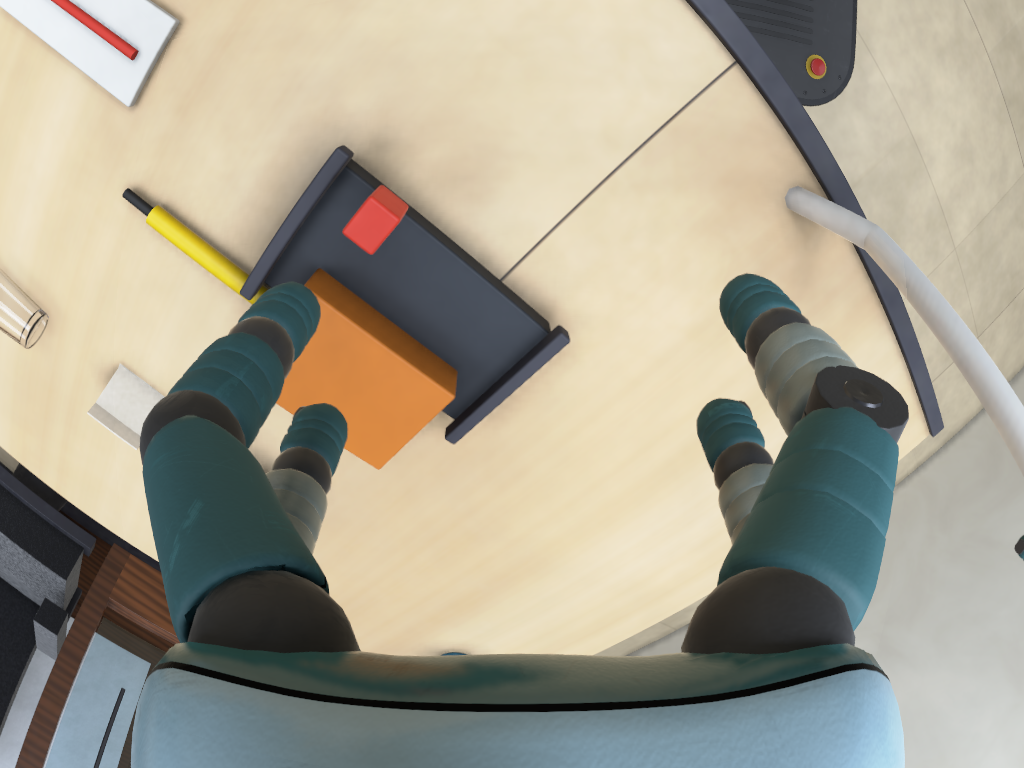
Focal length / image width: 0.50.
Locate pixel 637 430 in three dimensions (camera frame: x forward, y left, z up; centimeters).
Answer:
(42.1, -10.6, -3.9)

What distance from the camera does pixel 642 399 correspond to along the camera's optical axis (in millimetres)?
403

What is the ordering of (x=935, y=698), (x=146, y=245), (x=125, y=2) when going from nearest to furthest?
(x=125, y=2) → (x=146, y=245) → (x=935, y=698)

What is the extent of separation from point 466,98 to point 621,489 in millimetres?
354

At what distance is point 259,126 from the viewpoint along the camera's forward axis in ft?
0.888

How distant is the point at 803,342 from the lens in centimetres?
8.3

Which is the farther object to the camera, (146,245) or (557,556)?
(557,556)

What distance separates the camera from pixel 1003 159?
0.937 m

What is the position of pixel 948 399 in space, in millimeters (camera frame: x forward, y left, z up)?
(1453, -1688, -60)

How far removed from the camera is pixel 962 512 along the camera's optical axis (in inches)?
54.41

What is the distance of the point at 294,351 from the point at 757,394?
0.399m

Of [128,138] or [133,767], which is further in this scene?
[128,138]

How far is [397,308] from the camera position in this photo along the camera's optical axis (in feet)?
1.070

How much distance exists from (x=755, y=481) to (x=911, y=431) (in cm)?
52.2

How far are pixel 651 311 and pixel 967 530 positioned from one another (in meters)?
2.000

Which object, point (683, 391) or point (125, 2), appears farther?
point (683, 391)

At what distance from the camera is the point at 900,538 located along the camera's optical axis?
5.114ft

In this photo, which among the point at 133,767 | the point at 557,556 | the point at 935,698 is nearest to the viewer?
the point at 133,767

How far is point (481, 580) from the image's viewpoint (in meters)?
0.533

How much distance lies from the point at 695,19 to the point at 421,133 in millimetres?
188

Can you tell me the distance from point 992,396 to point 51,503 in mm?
1970

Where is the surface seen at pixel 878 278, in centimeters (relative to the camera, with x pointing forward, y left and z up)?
(33.7, -30.2, 8.7)

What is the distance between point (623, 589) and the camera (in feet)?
1.831
